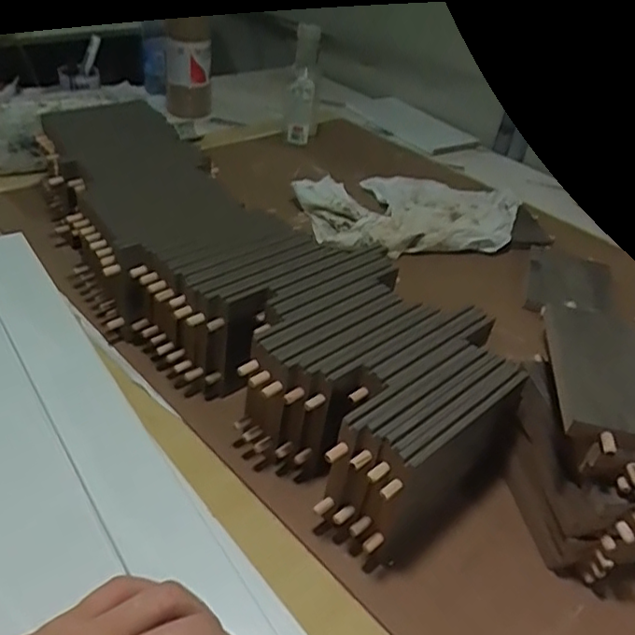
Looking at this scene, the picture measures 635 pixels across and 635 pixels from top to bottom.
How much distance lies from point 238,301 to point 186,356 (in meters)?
0.093

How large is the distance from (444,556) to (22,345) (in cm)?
43.7

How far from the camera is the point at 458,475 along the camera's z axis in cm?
49.7

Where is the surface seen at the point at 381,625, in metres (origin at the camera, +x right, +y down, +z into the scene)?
(0.046, 0.222, 0.433)

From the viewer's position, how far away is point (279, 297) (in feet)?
1.733

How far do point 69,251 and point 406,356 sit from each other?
487mm

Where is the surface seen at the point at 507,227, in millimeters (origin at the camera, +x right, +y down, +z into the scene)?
(285, -135, 901)

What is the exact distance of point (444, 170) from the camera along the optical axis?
41.90 inches

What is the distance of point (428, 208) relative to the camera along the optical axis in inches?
36.91

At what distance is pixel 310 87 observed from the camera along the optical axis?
1050 mm

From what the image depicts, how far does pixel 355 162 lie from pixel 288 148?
12.4 centimetres

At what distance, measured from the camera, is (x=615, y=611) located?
0.456 m

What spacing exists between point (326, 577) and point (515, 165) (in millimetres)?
997

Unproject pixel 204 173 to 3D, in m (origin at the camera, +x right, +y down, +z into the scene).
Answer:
(-0.148, -0.188, 0.781)

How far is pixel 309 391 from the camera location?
1.531 feet

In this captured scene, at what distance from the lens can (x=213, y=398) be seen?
0.583 m

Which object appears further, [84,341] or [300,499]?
[84,341]

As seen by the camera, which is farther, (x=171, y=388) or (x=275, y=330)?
(x=171, y=388)

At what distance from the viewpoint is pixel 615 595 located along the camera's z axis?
46.5 centimetres

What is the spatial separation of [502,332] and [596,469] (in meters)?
0.310

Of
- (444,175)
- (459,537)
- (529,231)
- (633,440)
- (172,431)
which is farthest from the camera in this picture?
(444,175)

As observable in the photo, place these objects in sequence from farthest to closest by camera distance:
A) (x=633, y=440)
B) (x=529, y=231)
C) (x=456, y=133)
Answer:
(x=456, y=133), (x=529, y=231), (x=633, y=440)

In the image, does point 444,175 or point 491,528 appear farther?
point 444,175
